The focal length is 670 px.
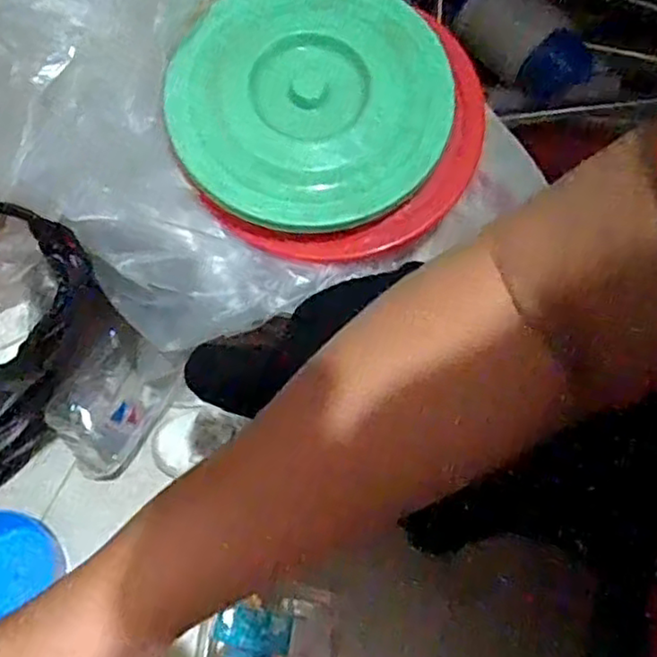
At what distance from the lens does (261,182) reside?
486 mm

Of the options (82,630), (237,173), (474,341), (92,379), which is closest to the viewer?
(82,630)

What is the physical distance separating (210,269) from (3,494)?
413 mm

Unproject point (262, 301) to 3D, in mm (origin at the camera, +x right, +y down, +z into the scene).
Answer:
(-52, -22, 509)

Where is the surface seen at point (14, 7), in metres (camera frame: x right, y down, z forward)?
(-0.230, -0.235, 0.449)

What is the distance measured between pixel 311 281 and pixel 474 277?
0.777 ft

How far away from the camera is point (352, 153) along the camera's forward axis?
0.497 metres

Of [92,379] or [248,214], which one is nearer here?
[248,214]

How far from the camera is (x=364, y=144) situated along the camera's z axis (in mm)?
503

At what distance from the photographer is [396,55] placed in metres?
0.514

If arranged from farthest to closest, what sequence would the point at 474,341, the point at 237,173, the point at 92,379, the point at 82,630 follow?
the point at 92,379 → the point at 237,173 → the point at 474,341 → the point at 82,630

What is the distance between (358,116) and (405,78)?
5.1 cm

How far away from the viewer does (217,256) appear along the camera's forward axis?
51.4cm

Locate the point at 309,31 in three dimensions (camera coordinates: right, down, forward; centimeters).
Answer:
(-1.5, -23.5, 50.9)

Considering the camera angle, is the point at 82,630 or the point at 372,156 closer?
the point at 82,630

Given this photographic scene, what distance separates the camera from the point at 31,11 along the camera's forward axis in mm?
458

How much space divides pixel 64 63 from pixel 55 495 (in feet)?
1.604

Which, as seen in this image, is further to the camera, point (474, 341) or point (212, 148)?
point (212, 148)

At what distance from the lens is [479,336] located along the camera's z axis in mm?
278

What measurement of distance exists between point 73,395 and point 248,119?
33.4 cm

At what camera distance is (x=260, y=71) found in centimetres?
51.0

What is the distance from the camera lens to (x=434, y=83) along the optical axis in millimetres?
523

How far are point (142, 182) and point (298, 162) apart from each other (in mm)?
119
